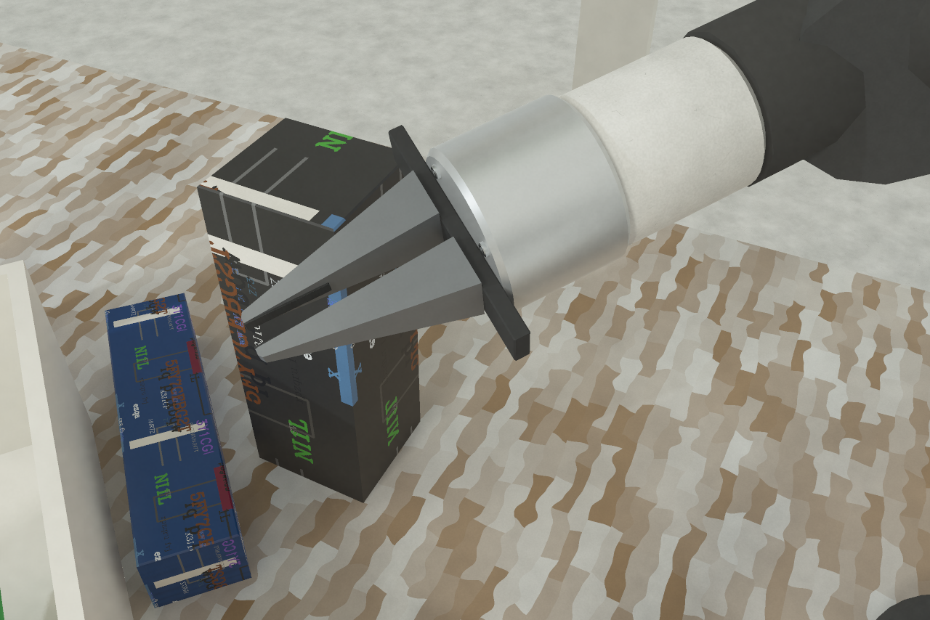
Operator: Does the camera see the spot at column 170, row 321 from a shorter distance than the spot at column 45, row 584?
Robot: no
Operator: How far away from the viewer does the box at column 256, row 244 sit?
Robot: 37.1 cm
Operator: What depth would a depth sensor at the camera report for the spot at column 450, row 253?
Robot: 28.4 cm
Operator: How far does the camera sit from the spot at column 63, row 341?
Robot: 55.5 cm
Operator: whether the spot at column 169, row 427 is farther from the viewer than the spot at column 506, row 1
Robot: no
